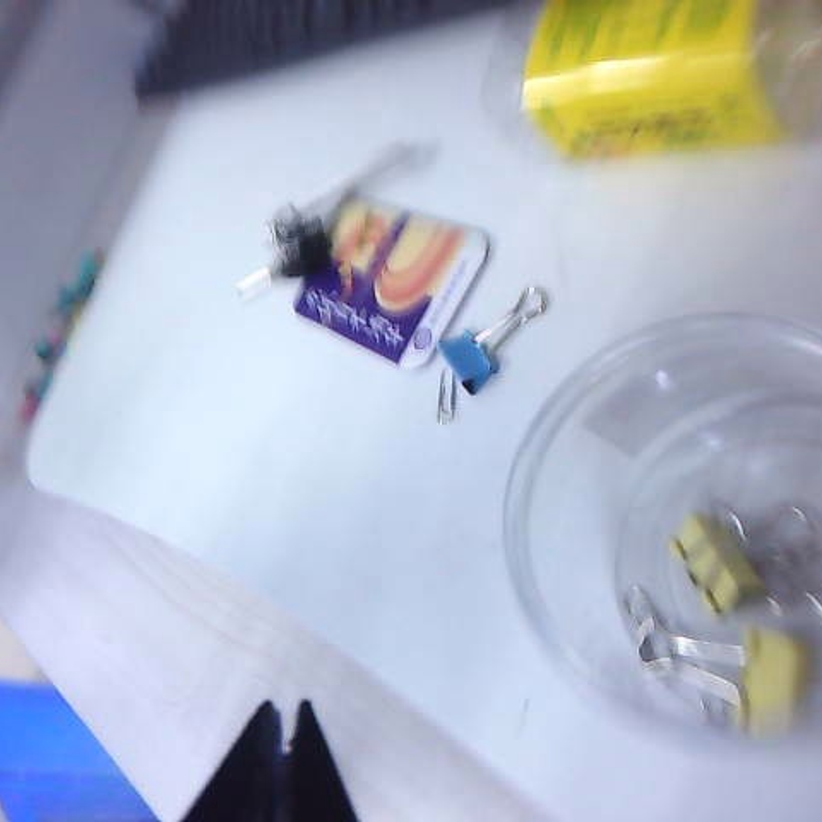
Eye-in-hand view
Operator: Sideways distance, fingertips to the yellow clip located at (x=725, y=577)? I need it in cm. Use a full sentence.
Robot: The TCP must translate sideways to align with the yellow clip located at (x=725, y=577), by 10.9 cm right.
Operator: How much farther forward along the approach axis is the yellow clip located at (x=725, y=577) than the fingertips? I need it in cm. Use a full sentence.
Robot: Ignoring sideways offset, the yellow clip located at (x=725, y=577) is ahead of the fingertips along the tool axis by 10.5 cm.
